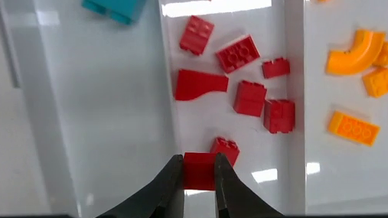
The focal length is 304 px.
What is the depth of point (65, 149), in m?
0.207
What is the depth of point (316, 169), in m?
0.228
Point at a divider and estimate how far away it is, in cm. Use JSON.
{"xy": [167, 50], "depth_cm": 19.2}
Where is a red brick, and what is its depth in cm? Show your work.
Position in the image: (199, 171)
Opposite edges: (198, 191), (199, 153)
Apparent span = √((199 − 198)² + (191 − 153)²) = 38 px
True span ≈ 1.7 cm
Distance = focal length × true span ÷ apparent span = 304 × 1.7 ÷ 38 = 13.6 cm
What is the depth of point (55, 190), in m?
0.192
